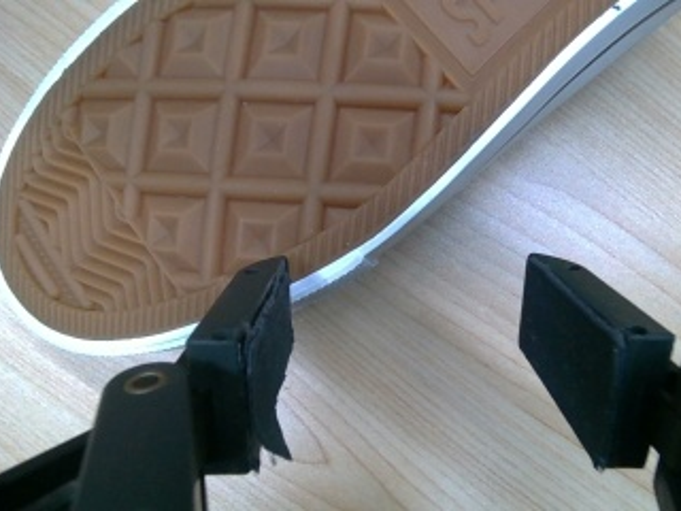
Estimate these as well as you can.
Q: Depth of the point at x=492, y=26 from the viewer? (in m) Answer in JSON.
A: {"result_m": 0.106}
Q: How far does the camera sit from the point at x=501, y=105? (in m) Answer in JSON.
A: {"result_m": 0.102}
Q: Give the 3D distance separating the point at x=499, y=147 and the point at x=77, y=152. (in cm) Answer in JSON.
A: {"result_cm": 10.8}
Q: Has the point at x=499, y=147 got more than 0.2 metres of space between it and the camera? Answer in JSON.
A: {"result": false}
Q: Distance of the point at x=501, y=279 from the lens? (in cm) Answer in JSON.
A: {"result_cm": 16.1}
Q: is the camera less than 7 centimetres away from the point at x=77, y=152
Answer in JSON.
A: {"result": false}
